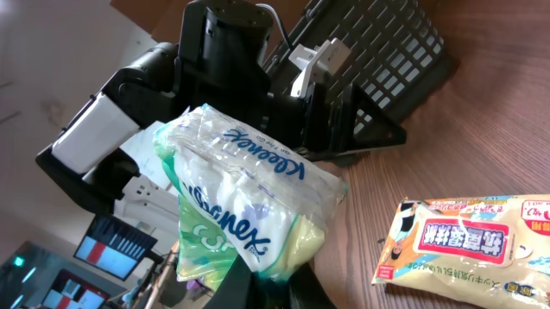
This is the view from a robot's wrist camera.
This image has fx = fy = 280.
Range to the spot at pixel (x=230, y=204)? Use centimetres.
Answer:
Roughly 7.8 centimetres from the viewpoint.
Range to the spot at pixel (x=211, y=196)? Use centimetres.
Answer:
Roughly 8.0 centimetres from the viewpoint.
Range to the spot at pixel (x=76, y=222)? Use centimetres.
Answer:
Roughly 325.0 centimetres from the viewpoint.
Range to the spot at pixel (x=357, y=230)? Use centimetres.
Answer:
Roughly 49.1 centimetres from the viewpoint.
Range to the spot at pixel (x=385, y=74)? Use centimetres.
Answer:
Roughly 54.2 centimetres from the viewpoint.
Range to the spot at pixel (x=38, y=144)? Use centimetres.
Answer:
Roughly 287.3 centimetres from the viewpoint.
